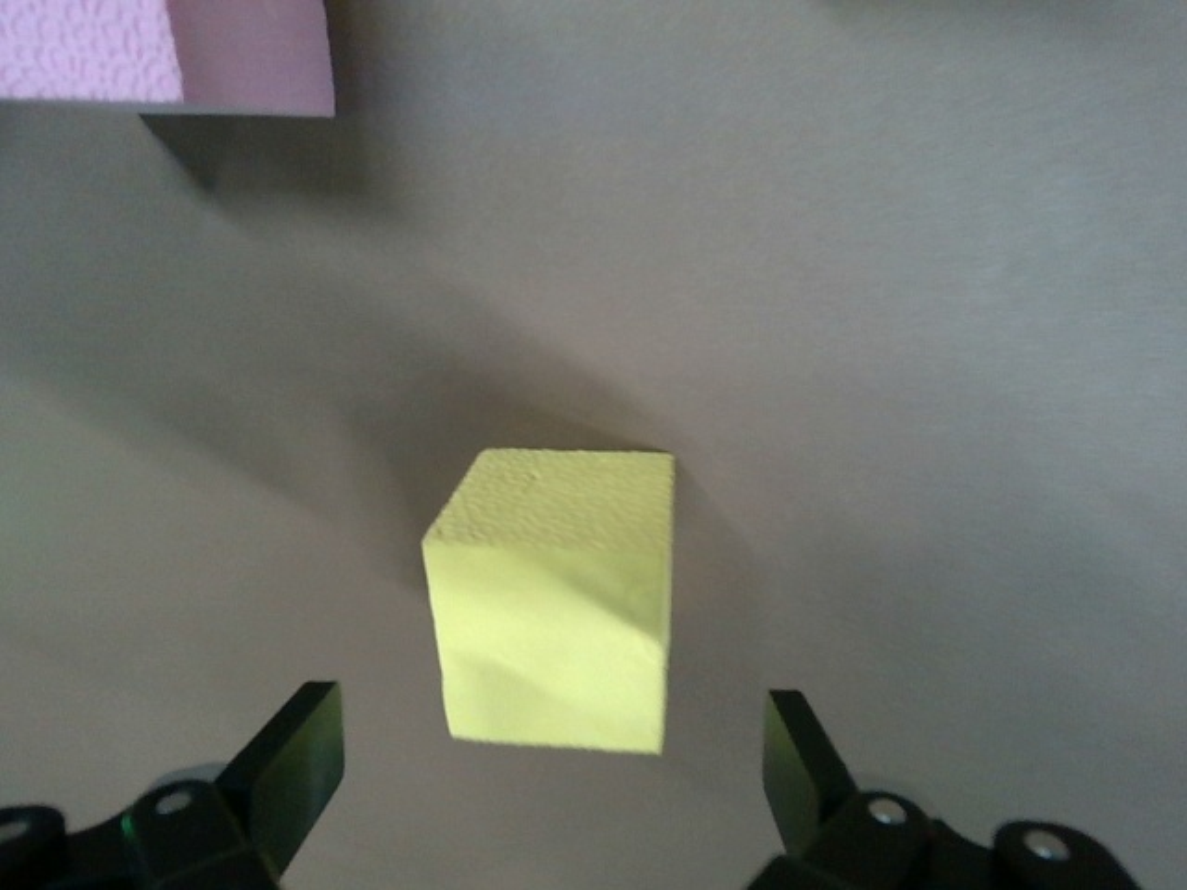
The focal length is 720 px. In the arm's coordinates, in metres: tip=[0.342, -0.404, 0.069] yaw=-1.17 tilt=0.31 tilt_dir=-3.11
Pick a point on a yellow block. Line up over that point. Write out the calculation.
Yellow block: pixel (551, 597)
Where the gripper would land: (566, 670)
Gap right in the image ≈ -0.003 m
Gap up in the image ≈ 0.022 m
Image right, in the arm's axes = (cos(yaw), sin(yaw)) = (cos(-1.17), sin(-1.17)) = (0.390, -0.921)
Image up, in the arm's axes = (-sin(yaw), cos(yaw)) = (0.921, 0.390)
Move = gap right × image right + gap up × image up = -0.003 × (0.390, -0.921) + 0.022 × (0.921, 0.390) = (0.019, 0.011) m
New position = tip + move = (0.342, -0.404) + (0.019, 0.011) = (0.361, -0.393) m
Distance to move = √(0.019² + 0.011²) = 0.022 m
Lined up before moving (within 0.02 m)? 0.022 ≥ 0.02, so no
